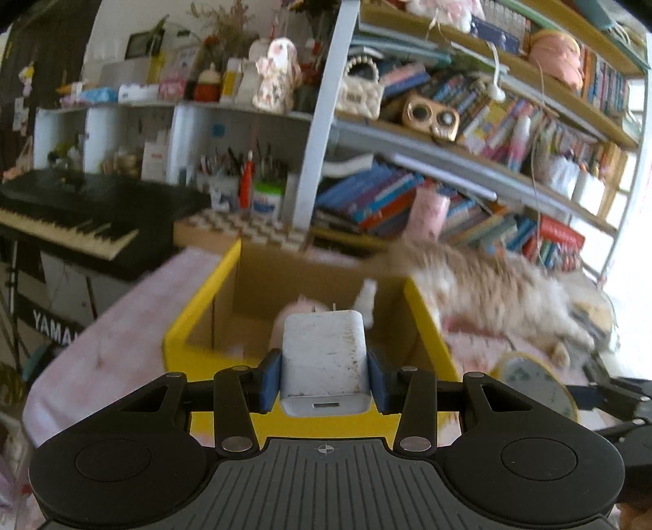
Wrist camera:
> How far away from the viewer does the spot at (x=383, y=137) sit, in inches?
27.7in
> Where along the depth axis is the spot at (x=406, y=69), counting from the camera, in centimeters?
56.9cm
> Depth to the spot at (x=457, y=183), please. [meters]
0.685m
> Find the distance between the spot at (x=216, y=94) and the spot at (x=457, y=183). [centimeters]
64.9cm
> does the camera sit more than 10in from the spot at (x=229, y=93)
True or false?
true
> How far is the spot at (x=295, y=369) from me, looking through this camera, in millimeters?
130mm
